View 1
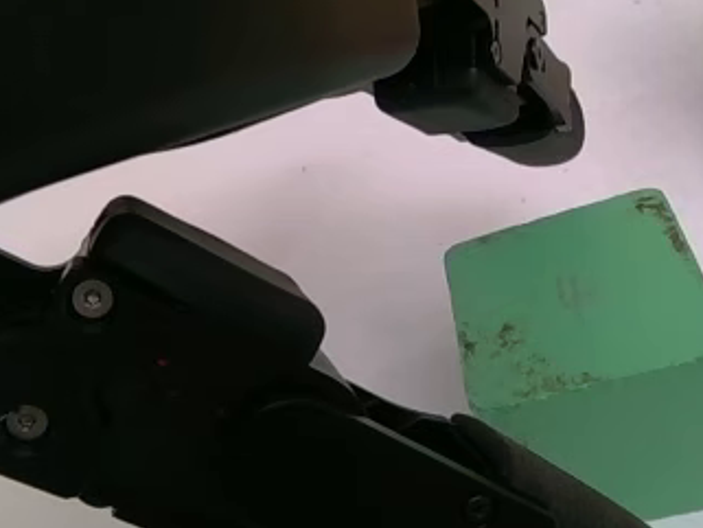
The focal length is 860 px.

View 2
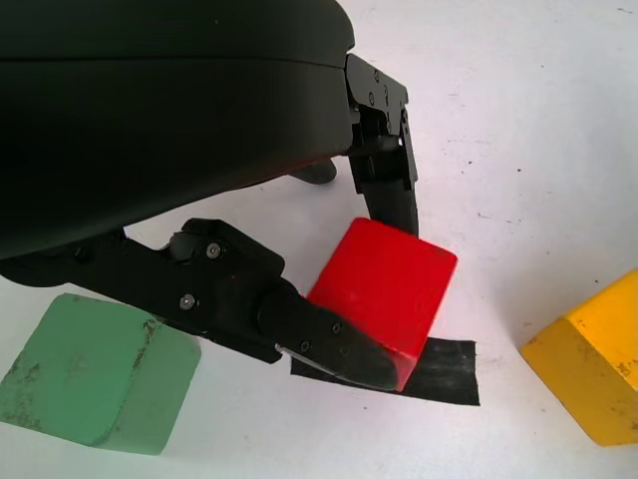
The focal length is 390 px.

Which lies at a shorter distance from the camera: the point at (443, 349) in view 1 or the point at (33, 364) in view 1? The point at (33, 364) in view 1 is the nearer one.
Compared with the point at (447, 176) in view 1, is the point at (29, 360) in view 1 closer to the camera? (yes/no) yes
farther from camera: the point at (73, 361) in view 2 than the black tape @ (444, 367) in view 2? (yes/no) no
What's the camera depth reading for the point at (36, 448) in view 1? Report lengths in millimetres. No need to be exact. I'd estimate 81 mm.
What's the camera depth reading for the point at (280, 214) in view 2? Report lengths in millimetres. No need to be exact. That's 230 mm.
